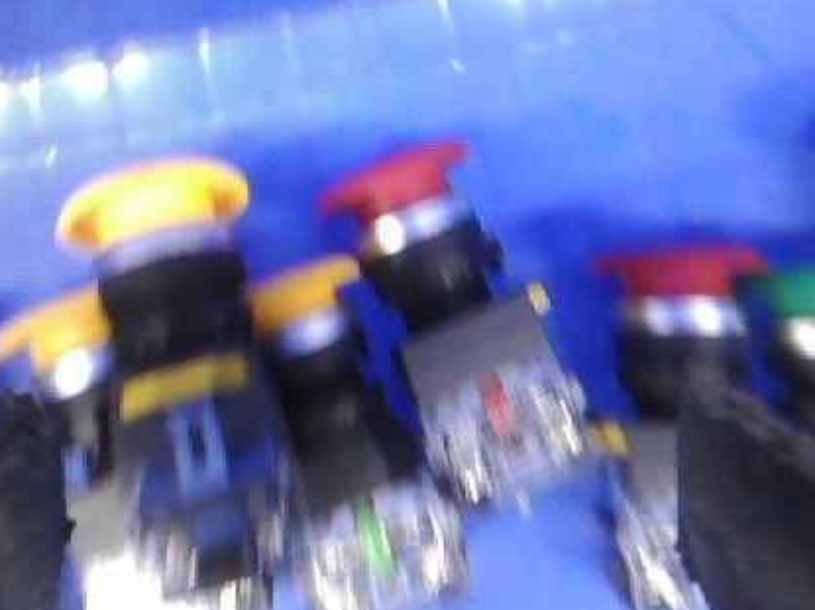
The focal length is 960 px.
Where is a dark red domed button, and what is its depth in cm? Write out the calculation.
Position in the image: (405, 179)
Opposite edges: (320, 211), (469, 155)
Span in pixels = √((469 - 320)² + (211 - 155)²) = 159 px
Physical span ≈ 3.6 cm
Depth = focal length · physical span / span in pixels = 960 · 3.6 / 159 = 21.7 cm
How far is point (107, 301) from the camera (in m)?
0.19
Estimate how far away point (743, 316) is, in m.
0.21
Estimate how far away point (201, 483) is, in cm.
16.8
